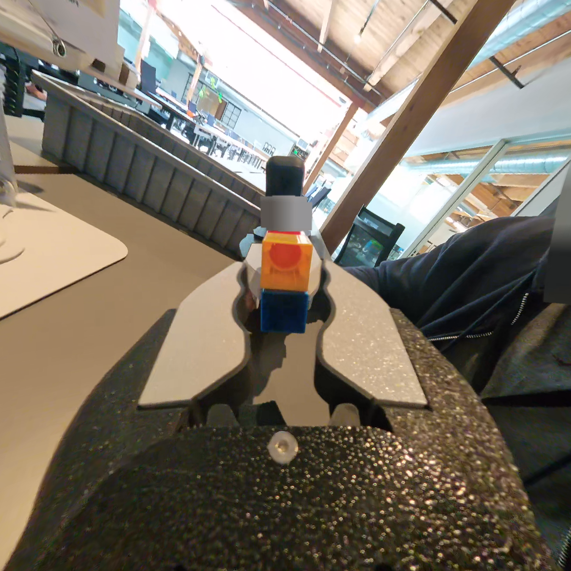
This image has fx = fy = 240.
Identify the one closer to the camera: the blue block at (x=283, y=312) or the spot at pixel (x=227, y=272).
The spot at pixel (x=227, y=272)

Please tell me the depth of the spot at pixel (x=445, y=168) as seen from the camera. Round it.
3.7 m

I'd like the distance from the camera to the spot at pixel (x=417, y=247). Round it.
3.1 m

